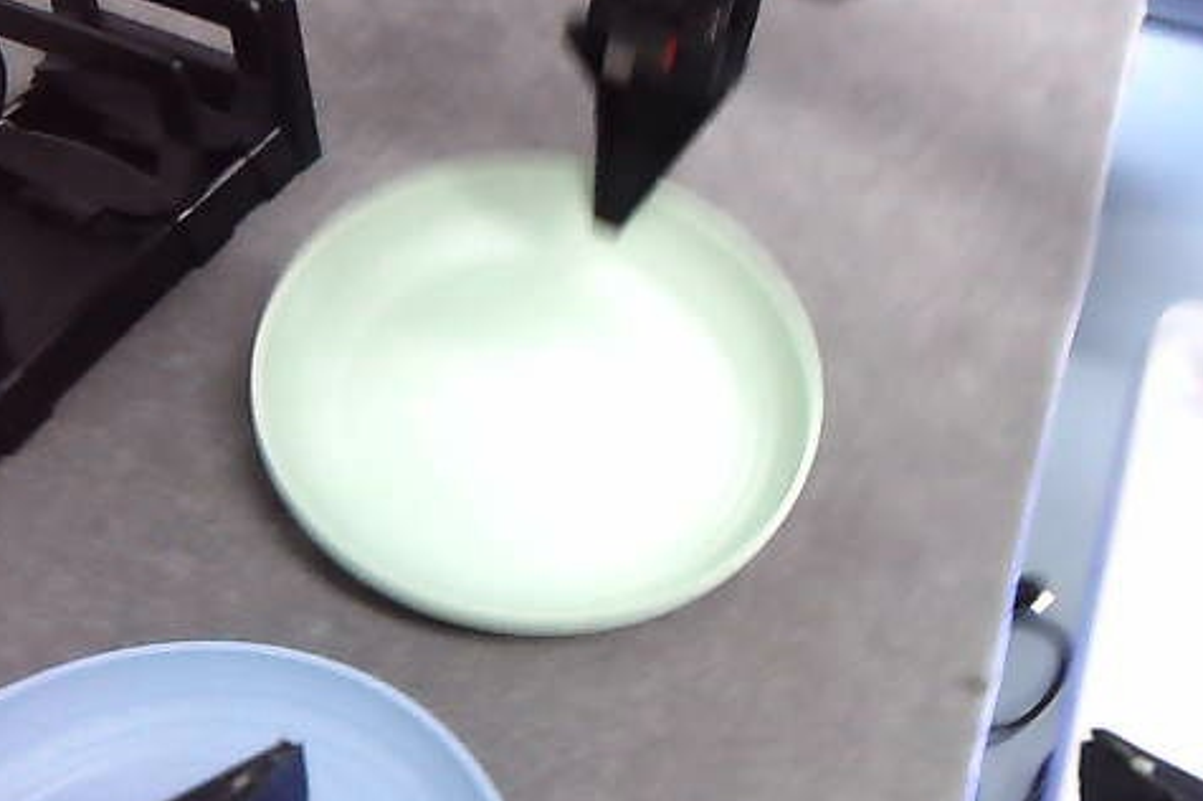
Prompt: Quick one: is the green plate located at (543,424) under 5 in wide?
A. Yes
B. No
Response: B

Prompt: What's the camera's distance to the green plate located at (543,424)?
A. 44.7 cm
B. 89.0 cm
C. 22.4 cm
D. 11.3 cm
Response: A

